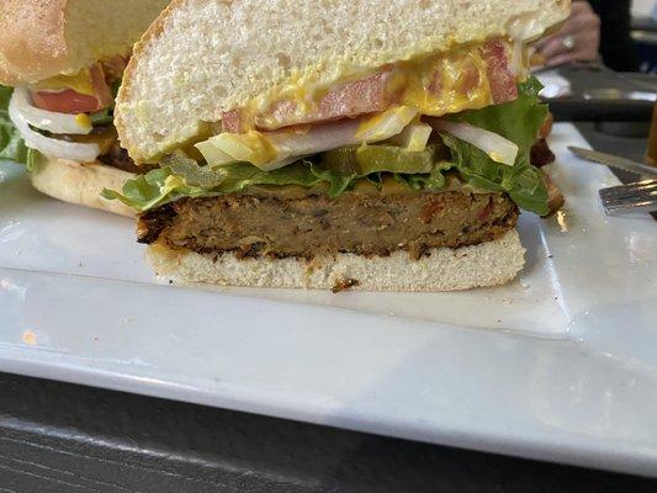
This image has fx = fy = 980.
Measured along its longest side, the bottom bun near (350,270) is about eleven centimetres.
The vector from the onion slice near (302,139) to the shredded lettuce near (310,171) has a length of one centimetre.
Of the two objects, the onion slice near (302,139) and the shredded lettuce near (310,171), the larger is the shredded lettuce.
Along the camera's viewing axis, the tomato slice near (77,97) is thirty-two centimetres out.
